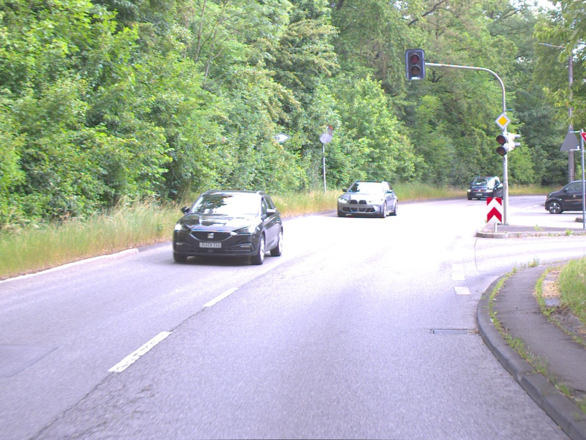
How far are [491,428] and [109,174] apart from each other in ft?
68.0

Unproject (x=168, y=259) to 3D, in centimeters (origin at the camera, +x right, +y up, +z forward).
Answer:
(-255, -80, 2569)

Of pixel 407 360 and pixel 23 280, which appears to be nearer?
pixel 407 360

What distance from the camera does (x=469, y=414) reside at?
29.3ft

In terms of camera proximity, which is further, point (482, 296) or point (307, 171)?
point (307, 171)

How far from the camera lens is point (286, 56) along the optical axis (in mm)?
51846

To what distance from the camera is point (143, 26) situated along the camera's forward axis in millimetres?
31843

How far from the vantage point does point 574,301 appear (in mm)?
15454

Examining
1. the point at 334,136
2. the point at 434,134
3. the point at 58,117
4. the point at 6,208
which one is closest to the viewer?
the point at 6,208

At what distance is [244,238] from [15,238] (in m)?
5.31

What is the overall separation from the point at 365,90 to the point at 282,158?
20.8 meters

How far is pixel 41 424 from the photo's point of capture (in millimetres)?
8241

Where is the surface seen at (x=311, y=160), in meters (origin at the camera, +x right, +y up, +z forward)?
(0.76, 2.40, 51.18)

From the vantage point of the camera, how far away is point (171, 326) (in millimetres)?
14251

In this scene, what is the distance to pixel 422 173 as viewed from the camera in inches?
2800

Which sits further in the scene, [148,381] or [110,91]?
[110,91]

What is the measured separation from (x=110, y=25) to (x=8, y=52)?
19.2 feet

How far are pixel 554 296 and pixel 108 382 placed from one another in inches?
350

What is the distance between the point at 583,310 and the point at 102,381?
258 inches

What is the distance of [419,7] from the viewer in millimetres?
74327

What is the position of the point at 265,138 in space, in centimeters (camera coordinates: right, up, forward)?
(-95, 280, 4333)

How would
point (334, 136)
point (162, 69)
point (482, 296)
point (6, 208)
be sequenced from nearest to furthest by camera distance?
point (482, 296) → point (6, 208) → point (162, 69) → point (334, 136)

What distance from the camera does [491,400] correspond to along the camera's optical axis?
965cm
